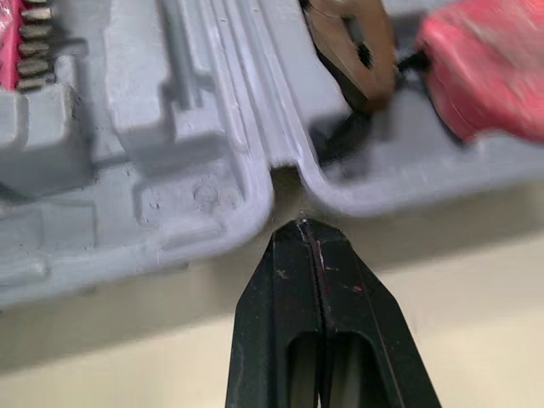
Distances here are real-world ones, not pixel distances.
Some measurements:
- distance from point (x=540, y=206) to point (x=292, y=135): 8.4cm
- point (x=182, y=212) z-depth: 9.8cm
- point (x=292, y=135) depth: 9.2cm
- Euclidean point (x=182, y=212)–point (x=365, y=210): 5.2cm
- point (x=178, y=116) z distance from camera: 10.6cm
